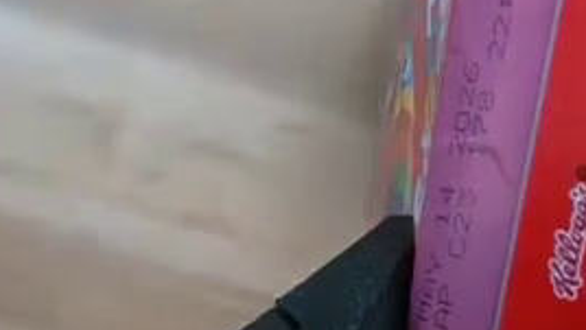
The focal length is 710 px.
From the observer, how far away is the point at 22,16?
0.220 meters

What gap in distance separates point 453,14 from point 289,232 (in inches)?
5.84

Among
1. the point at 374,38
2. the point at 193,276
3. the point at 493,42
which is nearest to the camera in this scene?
the point at 493,42

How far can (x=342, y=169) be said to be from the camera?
21.3 centimetres

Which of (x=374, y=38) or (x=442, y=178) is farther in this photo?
(x=374, y=38)

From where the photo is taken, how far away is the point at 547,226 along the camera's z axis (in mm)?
74

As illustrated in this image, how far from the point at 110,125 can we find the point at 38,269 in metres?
0.048

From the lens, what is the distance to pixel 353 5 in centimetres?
20.4

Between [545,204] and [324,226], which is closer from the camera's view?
[545,204]

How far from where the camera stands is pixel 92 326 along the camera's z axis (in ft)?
0.766

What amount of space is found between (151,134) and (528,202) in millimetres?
160

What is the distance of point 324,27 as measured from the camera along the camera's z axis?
20.6cm

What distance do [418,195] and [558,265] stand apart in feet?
0.065

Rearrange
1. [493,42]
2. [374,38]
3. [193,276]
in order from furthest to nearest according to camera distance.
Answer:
[193,276] → [374,38] → [493,42]

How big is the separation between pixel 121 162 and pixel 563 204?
168 millimetres

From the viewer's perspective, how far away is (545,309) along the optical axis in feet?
0.249

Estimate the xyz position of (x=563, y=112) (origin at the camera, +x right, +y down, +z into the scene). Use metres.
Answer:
(0.029, -0.005, 0.072)

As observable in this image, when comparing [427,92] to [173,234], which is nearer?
[427,92]

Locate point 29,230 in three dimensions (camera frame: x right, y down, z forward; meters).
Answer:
(-0.074, 0.018, 0.231)

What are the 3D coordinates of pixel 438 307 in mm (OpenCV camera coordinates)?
(17, 16, 81)

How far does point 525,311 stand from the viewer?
0.076m

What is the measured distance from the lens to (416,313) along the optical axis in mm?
84

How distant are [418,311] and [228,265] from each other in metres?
0.144
